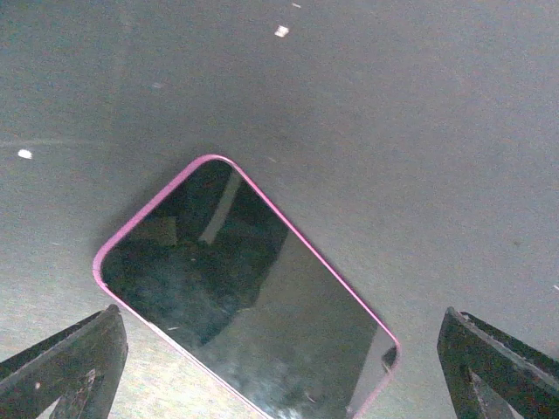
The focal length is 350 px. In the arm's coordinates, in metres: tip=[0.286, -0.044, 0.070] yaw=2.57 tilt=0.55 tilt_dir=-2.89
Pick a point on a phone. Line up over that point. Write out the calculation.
Phone: at (245, 296)
Spot straight below the gripper: (233, 281)
Gap right in the image ≈ 0.005 m
Gap up in the image ≈ -0.006 m
Image right, in the arm's axes = (cos(yaw), sin(yaw)) = (cos(2.57), sin(2.57)) = (-0.841, 0.541)
Image up, in the arm's axes = (-sin(yaw), cos(yaw)) = (-0.541, -0.841)
Move = gap right · image right + gap up · image up = 0.005 · (-0.841, 0.541) + (-0.006) · (-0.541, -0.841) = (-0.001, 0.008) m
Goal = tip + move = (0.286, -0.044) + (-0.001, 0.008) = (0.285, -0.036) m
Distance to move = √((-0.001)² + 0.008²) = 0.008 m
Lined up before the move (within 0.02 m)? 0.008 < 0.02, so yes
